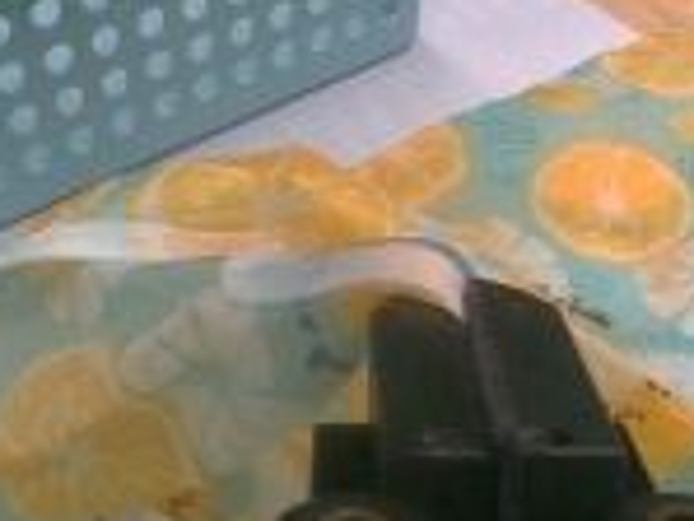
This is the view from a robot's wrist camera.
the basket near 151,11 or the point at 449,104 nearer to camera
basket near 151,11
How much distance separates the camera from the point at 104,179, in inches? Just the number.
13.2
Tell me how far into the scene the point at 454,397 sits, measured from the camera. (in inches) Just the number.
3.5
